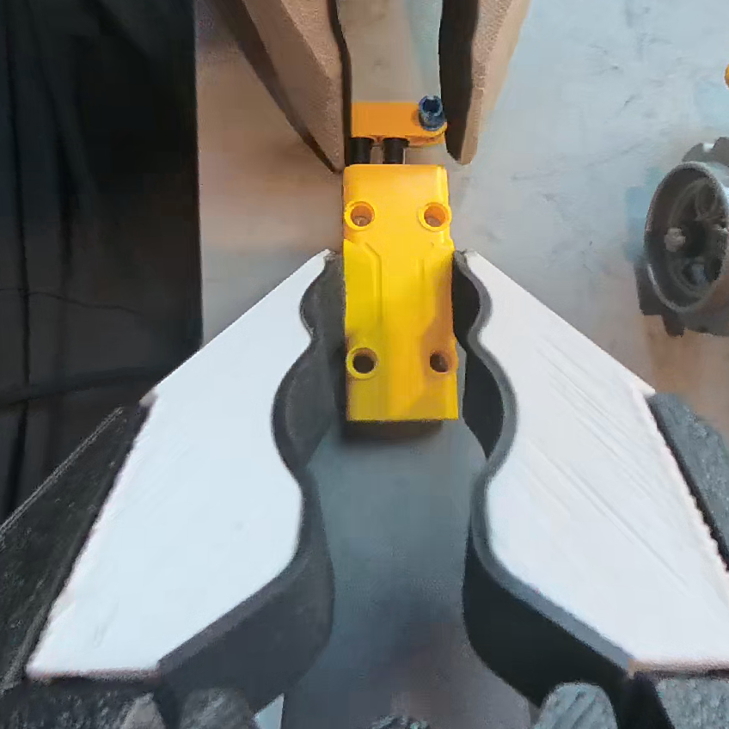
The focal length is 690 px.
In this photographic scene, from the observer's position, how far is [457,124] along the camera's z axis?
5.81 inches

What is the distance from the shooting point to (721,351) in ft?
0.51

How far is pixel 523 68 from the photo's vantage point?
0.541 ft

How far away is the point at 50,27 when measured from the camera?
26.9cm

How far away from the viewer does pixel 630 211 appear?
16.0cm

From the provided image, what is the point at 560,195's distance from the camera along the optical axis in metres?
0.16

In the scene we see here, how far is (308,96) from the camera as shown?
137 mm

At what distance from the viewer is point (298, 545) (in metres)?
0.08
